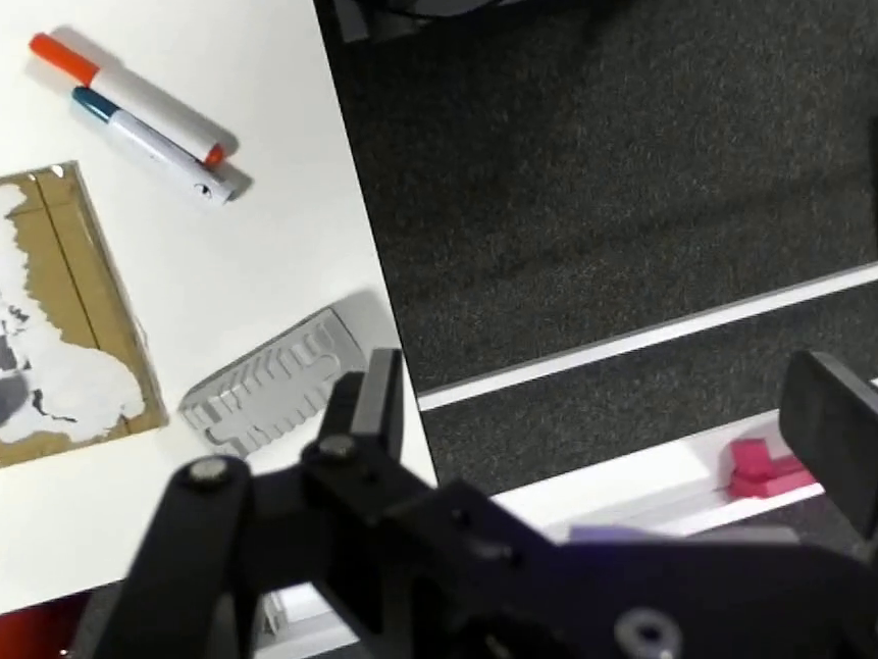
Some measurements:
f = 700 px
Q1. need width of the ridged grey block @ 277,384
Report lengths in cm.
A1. 6.6 centimetres

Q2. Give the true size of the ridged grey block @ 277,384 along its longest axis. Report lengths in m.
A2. 0.132 metres

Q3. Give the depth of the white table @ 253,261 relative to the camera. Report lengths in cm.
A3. 53.6 centimetres

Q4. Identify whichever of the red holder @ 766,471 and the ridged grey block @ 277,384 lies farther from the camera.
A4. the red holder

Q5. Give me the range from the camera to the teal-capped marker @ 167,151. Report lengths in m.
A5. 0.493 metres

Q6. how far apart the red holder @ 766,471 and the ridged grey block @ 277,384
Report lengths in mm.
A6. 490 millimetres

